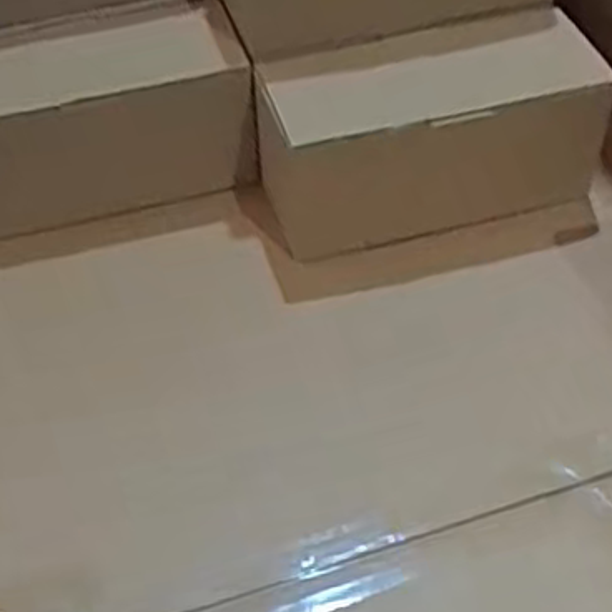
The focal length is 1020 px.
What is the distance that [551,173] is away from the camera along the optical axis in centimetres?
69.5

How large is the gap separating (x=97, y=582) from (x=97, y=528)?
0.111 ft

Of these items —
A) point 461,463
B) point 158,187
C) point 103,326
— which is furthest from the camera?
point 158,187

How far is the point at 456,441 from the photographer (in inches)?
22.84

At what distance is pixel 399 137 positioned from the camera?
2.090 ft

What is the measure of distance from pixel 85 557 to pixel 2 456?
0.275 ft

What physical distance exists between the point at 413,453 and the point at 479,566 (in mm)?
75

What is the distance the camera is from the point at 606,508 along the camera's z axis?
0.554 meters

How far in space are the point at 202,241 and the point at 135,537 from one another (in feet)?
0.744

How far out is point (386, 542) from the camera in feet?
1.776

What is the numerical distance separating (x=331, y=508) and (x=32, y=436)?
179 mm

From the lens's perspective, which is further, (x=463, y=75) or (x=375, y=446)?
(x=463, y=75)

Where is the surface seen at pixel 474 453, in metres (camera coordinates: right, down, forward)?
(0.095, 0.083, 0.574)

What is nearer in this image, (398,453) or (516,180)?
(398,453)

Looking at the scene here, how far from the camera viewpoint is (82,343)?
2.079 feet

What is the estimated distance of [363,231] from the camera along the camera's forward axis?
0.686 m

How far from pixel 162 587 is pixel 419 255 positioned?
0.956 ft

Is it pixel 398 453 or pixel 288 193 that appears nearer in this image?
pixel 398 453

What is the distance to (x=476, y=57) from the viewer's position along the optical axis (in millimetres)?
678

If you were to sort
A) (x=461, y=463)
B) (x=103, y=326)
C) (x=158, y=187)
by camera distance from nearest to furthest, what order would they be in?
(x=461, y=463) < (x=103, y=326) < (x=158, y=187)

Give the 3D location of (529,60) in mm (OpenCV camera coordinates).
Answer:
(144, -158, 668)

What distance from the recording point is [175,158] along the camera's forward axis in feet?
2.307

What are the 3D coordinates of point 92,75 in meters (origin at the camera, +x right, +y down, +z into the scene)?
(-0.138, -0.149, 0.663)
